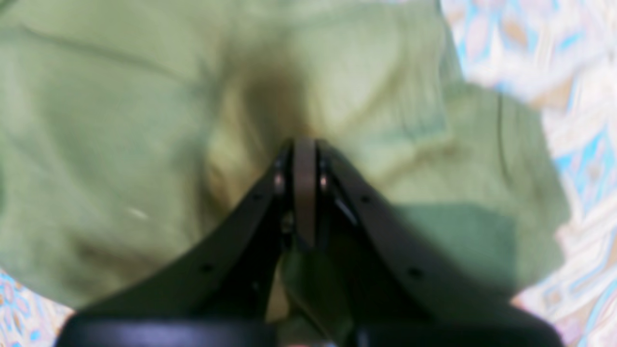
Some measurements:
As the crow flies, the surface at 576,311 to the surface at 179,163 is 19.8 cm.
The image puts the surface at 423,85 at a depth of 12.9 cm.
Looking at the surface at 305,200 and the surface at 223,22, the camera sits closer to the surface at 305,200.
The distance from the camera to the surface at 89,73 comes out to 15.0 cm.
The z-distance from the camera to the surface at 310,72 is 13.9 cm.
From the lens, the surface at 576,311 is about 10.9 cm away.
The camera is separated from the surface at 179,163 by 14.5 cm.
The distance from the surface at 305,200 to the surface at 423,85 is 8.5 cm.
